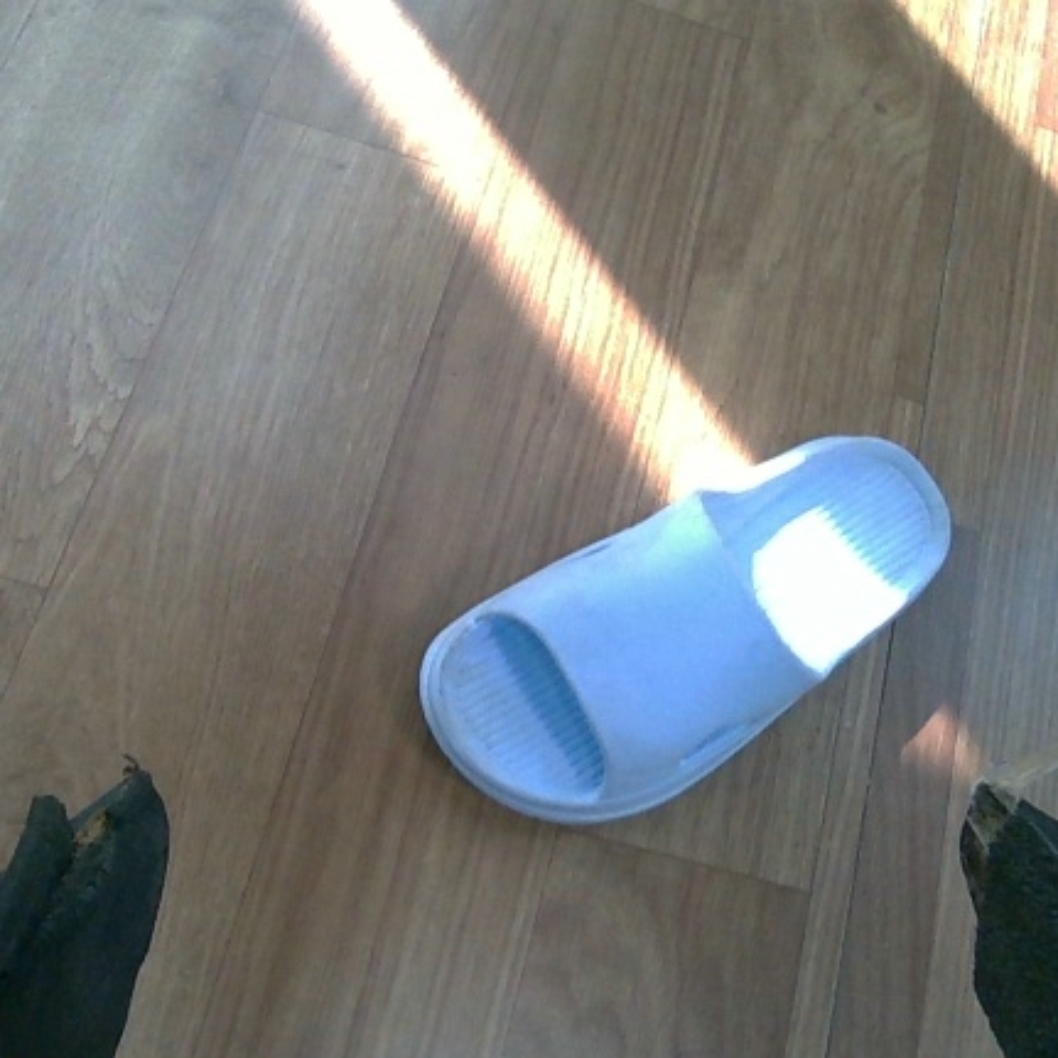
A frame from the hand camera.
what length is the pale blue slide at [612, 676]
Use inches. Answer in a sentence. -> The physical length of the pale blue slide at [612, 676] comes to roughly 9.6 in.
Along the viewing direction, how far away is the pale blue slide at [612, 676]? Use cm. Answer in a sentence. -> Relative to the camera, the pale blue slide at [612, 676] sits at a depth of 37.1 cm.
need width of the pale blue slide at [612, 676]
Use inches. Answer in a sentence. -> The width of the pale blue slide at [612, 676] is 3.9 in.
